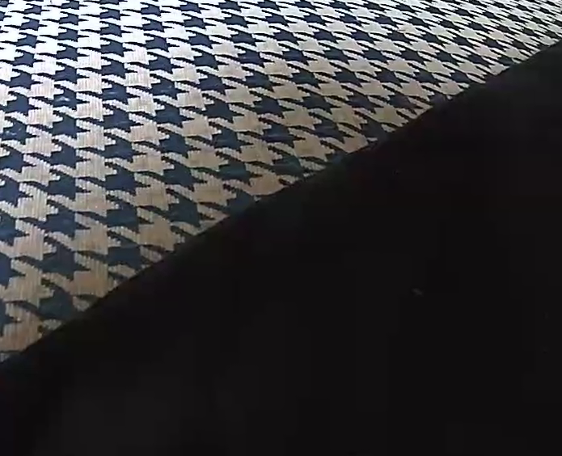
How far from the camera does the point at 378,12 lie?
389 mm

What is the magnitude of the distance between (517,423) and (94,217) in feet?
0.566

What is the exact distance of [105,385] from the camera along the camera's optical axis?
6.55 inches

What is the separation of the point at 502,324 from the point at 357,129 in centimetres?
12.8

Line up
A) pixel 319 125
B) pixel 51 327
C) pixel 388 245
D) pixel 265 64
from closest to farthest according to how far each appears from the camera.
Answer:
pixel 51 327
pixel 388 245
pixel 319 125
pixel 265 64

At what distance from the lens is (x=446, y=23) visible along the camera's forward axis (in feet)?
1.294

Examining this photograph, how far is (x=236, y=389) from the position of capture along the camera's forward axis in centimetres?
17.2

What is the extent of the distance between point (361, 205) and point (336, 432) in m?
0.090

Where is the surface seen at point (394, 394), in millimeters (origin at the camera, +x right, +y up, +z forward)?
(36, -49, 177)

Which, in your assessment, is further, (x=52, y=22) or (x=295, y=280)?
(x=52, y=22)

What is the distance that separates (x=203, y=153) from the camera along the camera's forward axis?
0.267m

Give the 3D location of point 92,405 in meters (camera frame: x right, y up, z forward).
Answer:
(-0.053, -0.051, 0.161)

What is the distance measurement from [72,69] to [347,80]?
0.147 meters

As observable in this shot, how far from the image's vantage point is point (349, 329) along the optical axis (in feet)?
0.625

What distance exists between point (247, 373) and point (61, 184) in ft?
0.403

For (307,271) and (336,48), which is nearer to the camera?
(307,271)

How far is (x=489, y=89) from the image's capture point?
0.280 meters

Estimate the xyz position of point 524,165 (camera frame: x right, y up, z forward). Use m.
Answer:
(0.108, 0.030, 0.250)

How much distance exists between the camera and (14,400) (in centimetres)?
15.3

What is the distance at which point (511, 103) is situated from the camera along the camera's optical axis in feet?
0.907

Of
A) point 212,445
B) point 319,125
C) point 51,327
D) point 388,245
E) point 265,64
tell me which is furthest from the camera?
point 265,64

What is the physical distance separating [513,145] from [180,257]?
158mm

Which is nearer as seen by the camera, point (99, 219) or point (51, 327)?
point (51, 327)
